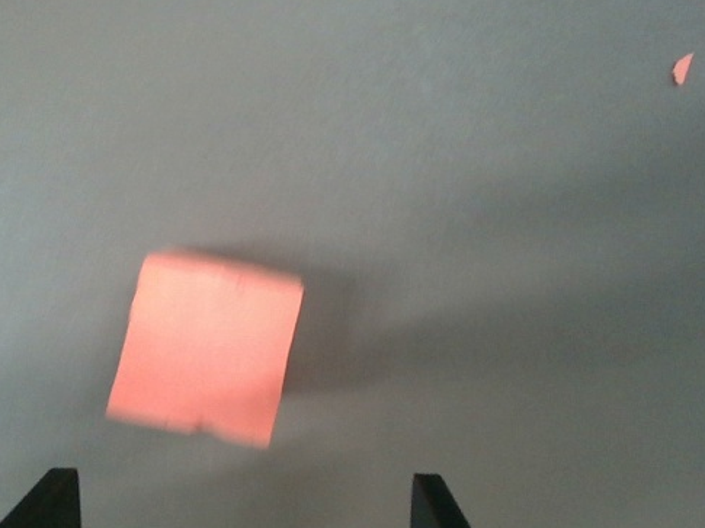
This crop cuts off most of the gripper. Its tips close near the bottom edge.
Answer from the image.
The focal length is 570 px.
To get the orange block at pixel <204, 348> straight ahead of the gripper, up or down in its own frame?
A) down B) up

B) up

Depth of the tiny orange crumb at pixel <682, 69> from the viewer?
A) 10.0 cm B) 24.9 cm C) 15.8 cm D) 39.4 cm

B) 24.9 cm

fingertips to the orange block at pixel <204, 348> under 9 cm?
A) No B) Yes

B) Yes

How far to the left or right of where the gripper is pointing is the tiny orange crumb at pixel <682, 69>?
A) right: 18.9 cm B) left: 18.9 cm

A) right: 18.9 cm

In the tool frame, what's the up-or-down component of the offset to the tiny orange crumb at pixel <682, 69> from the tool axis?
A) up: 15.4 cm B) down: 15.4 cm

A) up: 15.4 cm

